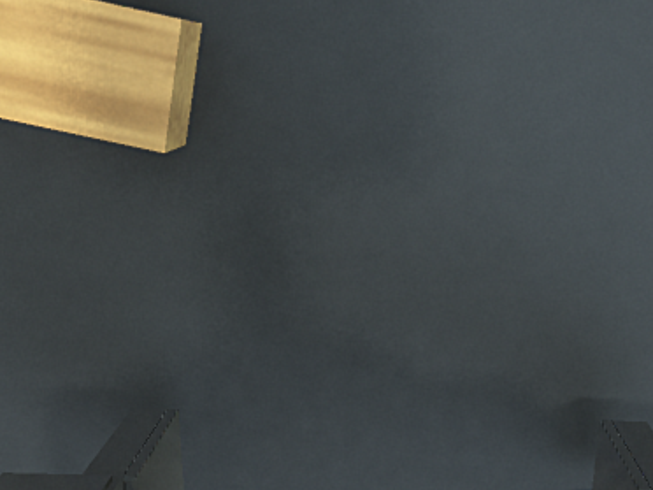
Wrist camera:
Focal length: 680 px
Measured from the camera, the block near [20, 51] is 0.111 m away.
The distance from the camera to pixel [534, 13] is 0.111 m.
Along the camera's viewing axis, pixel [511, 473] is 0.134 m out.
